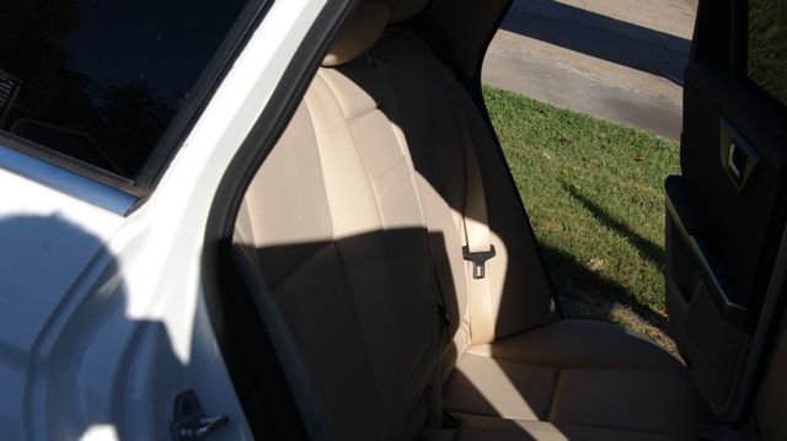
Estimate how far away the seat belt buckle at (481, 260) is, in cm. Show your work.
Endpoints: (493, 245), (473, 278)
Real size ≈ 8.1 cm
Apparent size = √((493 − 473)² + (278 − 245)²) = 39 px
Focal length ≈ 940 px
Distance from the camera = focal length × real size ÷ apparent size = 940 × 8.1 ÷ 39 = 195.2 cm
